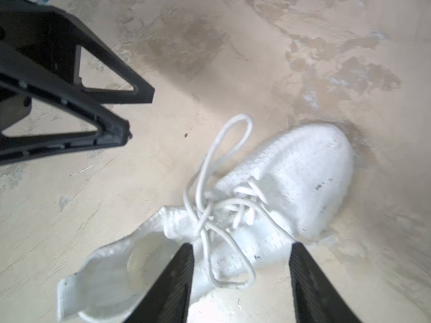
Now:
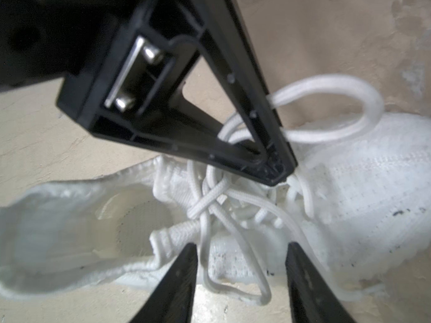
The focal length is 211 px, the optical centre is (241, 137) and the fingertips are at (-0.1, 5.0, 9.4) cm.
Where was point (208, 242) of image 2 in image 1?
[210, 252]
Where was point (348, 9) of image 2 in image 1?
[259, 63]
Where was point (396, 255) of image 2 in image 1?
[326, 213]
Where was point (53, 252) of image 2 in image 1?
[112, 293]
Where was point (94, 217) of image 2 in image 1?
[126, 269]
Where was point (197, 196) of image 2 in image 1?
[195, 220]
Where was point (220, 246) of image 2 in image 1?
[219, 253]
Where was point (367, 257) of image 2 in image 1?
[310, 221]
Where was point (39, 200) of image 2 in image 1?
[96, 262]
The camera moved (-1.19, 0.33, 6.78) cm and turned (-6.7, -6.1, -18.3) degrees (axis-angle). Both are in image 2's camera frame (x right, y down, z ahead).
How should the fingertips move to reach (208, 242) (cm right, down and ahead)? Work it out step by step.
In image 1: (210, 252)
Lens distortion: small, but non-square pixels can throw off triangulation
Depth by eye ~ 10.6 cm
Right of the camera ~ -1.7 cm
Down from the camera ~ 4.9 cm
From the fingertips = (right, down, depth) - fingertips = (-1.7, 4.9, 10.6) - (-0.1, 5.0, 9.4) = (-1.6, -0.1, 1.2) cm
Would closing now pinch that exact spot? maybe
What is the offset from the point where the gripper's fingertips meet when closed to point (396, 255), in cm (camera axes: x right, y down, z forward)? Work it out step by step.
In image 1: (326, 213)
Lens distortion: small
Without the rotation = (326, 213) rotated by (6.7, 6.1, 18.3) degrees = (324, 215)
Shift in x = 324 - 396 = -72 px
Pixels from centre = 324 - 241 = 83 px
Depth = (focal length * move right - pixels from centre * move ahead) / shift = (211 * (-1.19) - 83 * 6.78) / (-72) = (-251.09 - 562.74) / (-72) = -813.83 / (-72) = 11.3 cm
Right of the camera ~ 8.3 cm
Down from the camera ~ 5.9 cm
From the fingertips = (right, down, depth) - fingertips = (8.3, 5.9, 11.3) - (-0.1, 5.0, 9.4) = (8.4, 0.9, 1.9) cm
Would closing now pinch that exact spot? no
